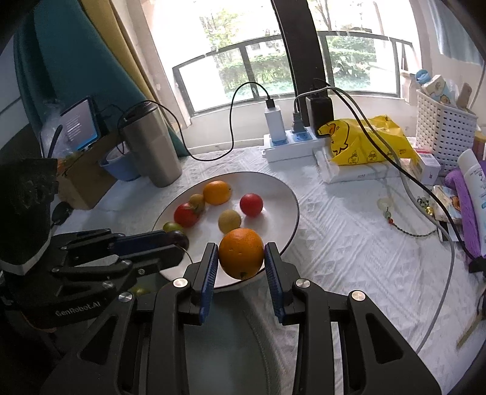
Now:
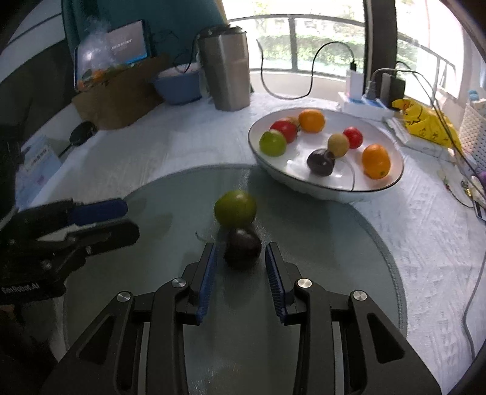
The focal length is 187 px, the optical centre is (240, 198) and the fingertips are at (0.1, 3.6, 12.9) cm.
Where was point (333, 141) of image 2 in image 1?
[220, 222]
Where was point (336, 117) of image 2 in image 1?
[245, 178]
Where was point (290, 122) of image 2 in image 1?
[187, 207]
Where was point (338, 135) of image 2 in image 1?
[225, 214]
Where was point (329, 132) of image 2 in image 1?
[237, 198]
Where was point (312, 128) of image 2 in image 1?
[217, 201]
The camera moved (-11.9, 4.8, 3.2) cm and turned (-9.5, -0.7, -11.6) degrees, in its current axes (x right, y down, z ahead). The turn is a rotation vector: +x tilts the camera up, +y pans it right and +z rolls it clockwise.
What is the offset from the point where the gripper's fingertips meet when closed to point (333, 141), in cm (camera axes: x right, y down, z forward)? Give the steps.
In image 1: (220, 222)
Lens distortion: too large to triangulate
Estimated depth ≈ 17.7 cm
Right of the camera ≈ 9.9 cm
Down from the camera ≈ -6.1 cm
Offset = (right, down, depth) − fingertips = (9.9, -6.1, 17.7) − (0.1, 3.6, 12.9) = (9.8, -9.7, 4.8) cm
Between the fingers? no
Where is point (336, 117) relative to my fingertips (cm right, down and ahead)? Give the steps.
In image 1: (245, 178)
Lens distortion: too large to triangulate
Estimated depth ≈ 22.5 cm
Right of the camera ≈ 13.8 cm
Down from the camera ≈ -11.5 cm
Offset = (right, down, depth) − fingertips = (13.8, -11.5, 22.5) − (0.1, 3.6, 12.9) = (13.7, -15.1, 9.6) cm
Between the fingers? no
